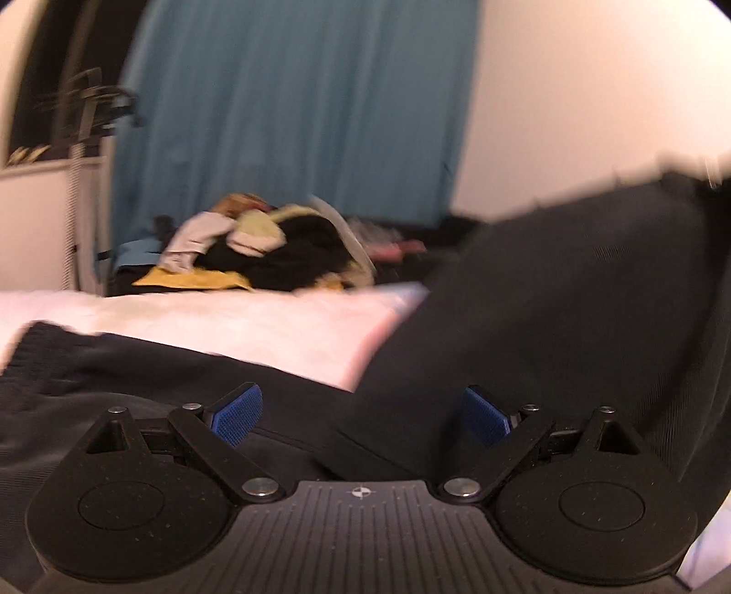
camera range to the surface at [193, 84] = 102.9 centimeters
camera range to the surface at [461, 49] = 145.0 centimeters
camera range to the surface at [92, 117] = 71.0 centimeters
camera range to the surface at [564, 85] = 109.7 centimeters
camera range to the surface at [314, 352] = 38.7 centimeters
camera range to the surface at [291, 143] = 133.8 centimeters
